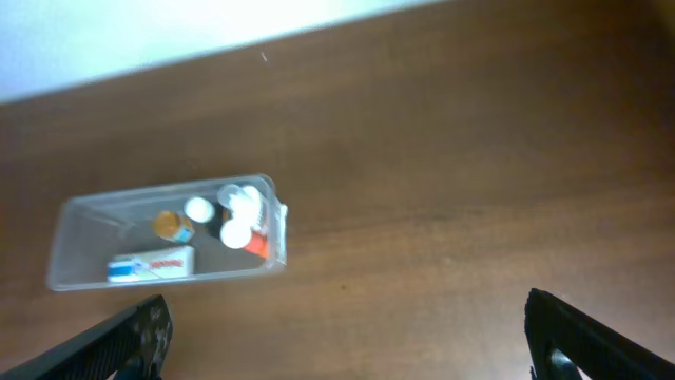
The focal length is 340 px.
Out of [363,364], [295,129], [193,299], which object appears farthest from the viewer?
[295,129]

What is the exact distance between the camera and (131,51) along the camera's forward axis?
25.98 inches

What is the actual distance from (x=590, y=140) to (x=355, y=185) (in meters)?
0.366

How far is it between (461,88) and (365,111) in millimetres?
167

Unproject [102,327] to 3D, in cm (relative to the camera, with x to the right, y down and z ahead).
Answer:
(-5.0, 3.0, 7.3)

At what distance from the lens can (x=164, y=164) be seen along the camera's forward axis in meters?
0.611

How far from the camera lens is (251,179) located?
46.3 cm

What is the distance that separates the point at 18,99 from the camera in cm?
71.8

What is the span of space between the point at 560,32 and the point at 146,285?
0.817 meters

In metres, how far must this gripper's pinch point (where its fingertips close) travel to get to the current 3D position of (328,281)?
0.420

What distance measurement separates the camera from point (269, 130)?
604mm

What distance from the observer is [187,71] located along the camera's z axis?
679mm

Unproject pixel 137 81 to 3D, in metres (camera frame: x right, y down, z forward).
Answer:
(-0.398, -0.216, 0.687)

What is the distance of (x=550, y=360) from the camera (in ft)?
0.262

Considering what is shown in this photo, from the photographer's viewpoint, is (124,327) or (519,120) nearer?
(124,327)

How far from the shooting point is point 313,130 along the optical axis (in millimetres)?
592

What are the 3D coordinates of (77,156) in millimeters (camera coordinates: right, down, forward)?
(-488, -61, 644)

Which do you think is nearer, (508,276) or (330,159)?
(508,276)

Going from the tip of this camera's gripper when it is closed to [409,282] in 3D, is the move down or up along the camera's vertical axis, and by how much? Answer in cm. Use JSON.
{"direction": "down", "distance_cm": 9.8}

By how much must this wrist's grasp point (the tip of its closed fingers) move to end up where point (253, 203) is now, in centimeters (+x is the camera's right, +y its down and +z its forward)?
(-10.4, -1.6, 34.8)

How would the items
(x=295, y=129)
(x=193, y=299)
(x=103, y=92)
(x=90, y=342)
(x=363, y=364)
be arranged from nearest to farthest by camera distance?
(x=90, y=342) < (x=363, y=364) < (x=193, y=299) < (x=295, y=129) < (x=103, y=92)

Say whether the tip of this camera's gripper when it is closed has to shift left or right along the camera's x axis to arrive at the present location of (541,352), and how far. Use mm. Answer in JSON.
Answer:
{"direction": "right", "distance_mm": 50}

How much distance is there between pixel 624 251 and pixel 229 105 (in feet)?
2.171

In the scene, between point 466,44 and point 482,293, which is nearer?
point 482,293

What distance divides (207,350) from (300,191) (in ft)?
0.891

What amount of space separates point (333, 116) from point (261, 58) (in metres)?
0.202

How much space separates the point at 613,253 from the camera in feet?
1.519
